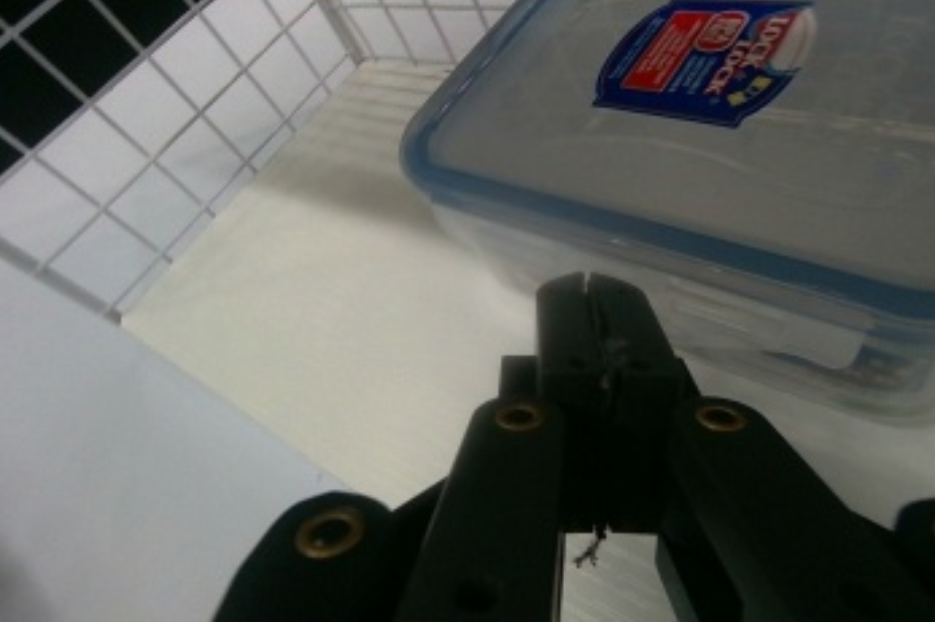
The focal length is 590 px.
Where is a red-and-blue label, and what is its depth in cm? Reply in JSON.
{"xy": [712, 55], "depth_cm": 11.7}
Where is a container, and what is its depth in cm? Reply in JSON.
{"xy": [788, 144], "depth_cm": 9.9}
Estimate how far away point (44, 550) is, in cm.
18.5
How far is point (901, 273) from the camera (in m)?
0.081
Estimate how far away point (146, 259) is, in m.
0.262
